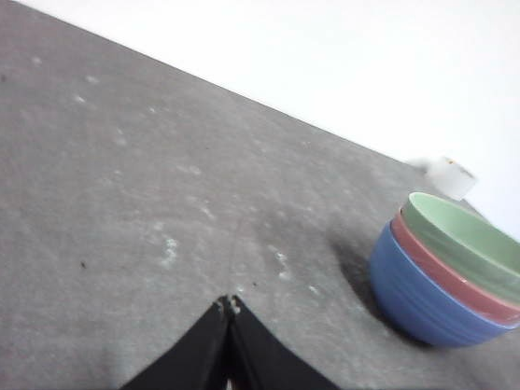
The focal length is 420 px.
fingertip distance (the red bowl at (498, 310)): 0.322 meters
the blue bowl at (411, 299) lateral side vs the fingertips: Right
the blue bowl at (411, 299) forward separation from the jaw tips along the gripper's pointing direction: 0.228 meters
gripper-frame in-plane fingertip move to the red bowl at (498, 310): 0.226 meters to the right, 0.121 meters down
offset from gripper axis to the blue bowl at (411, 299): 0.168 meters to the right, 0.130 meters down
